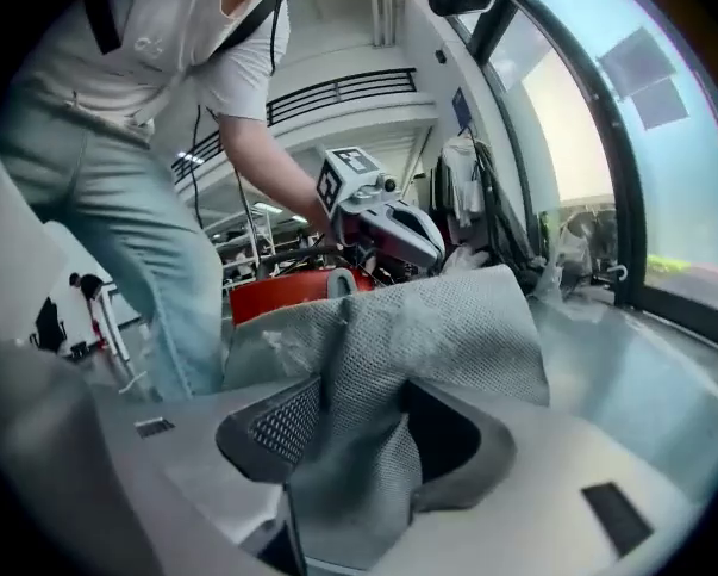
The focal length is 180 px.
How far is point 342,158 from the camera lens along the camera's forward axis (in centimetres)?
20.3

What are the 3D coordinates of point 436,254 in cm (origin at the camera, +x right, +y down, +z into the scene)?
(8.1, -3.5, 17.8)

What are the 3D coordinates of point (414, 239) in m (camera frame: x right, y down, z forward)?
(0.060, -0.052, 0.184)

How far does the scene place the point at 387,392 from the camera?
0.308 ft

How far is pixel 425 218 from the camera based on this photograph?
208 millimetres

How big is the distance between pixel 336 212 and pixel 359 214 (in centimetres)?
3.0

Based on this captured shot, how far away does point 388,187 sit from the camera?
0.714ft

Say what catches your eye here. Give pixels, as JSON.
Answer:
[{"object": "grey mesh dust bag", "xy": [444, 322]}]

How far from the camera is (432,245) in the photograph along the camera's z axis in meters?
0.184

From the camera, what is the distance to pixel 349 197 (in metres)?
0.203

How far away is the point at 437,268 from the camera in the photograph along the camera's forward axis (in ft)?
0.600

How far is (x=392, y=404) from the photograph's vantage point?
9.3cm
